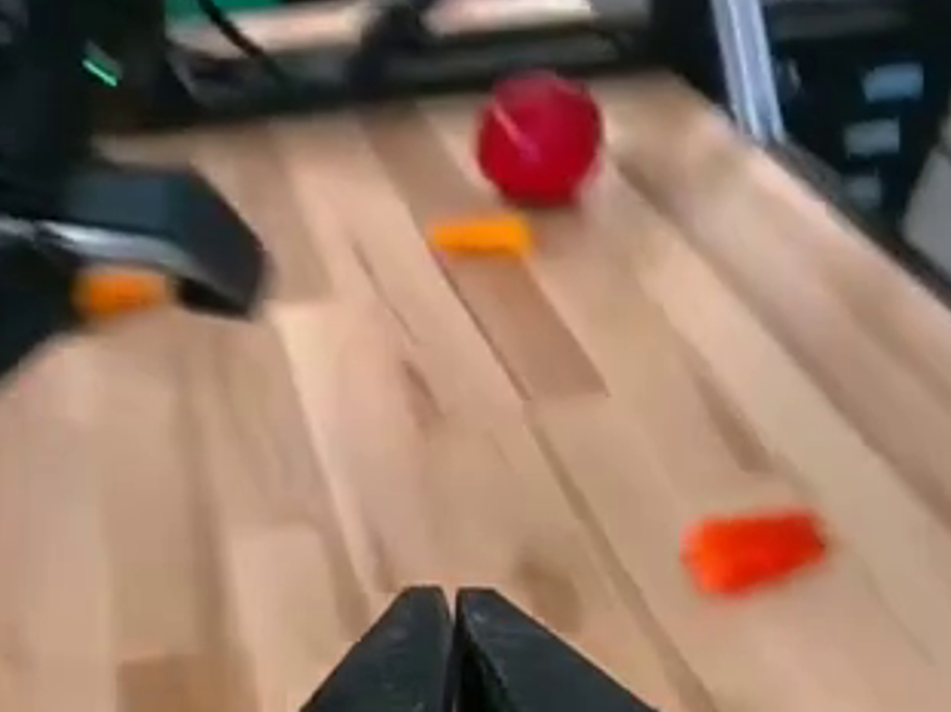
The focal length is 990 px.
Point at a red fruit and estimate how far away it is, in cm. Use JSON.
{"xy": [539, 132], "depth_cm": 51.7}
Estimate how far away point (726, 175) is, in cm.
57.5
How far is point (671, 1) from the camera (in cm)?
64.8
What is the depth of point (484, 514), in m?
0.382
